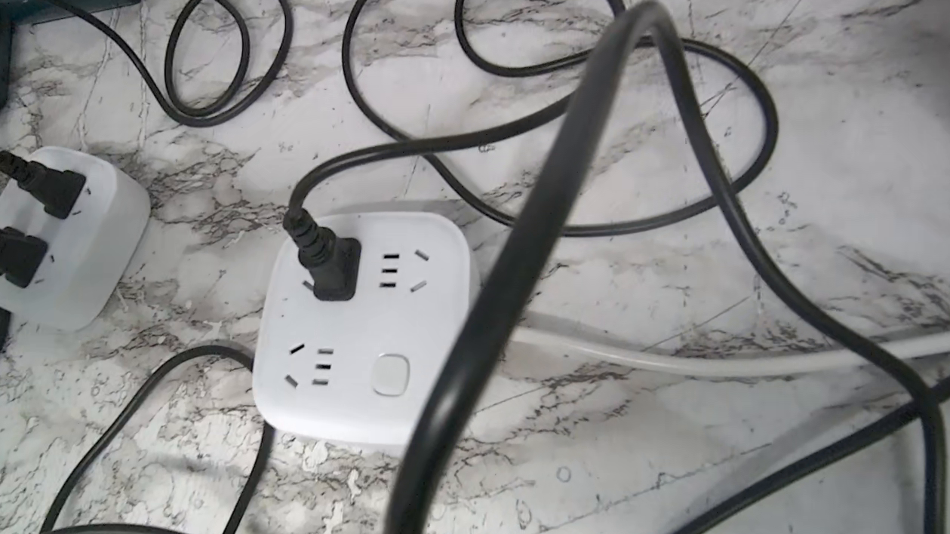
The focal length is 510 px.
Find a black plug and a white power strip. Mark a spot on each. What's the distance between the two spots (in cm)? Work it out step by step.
Black plug: pixel (327, 254), depth ≈ 21.0 cm
White power strip: pixel (352, 357), depth ≈ 22.0 cm
Offset across the image ≈ 4.2 cm
Depth offset = 22.0 - 21.0 = 1.0 cm
Distance = sqrt(offset across the image^2 + depth offset^2) = sqrt(4.2^2 + 1.0^2) = 4.3 cm
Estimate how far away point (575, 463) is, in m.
0.208
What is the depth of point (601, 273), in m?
0.229
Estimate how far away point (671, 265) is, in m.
0.221
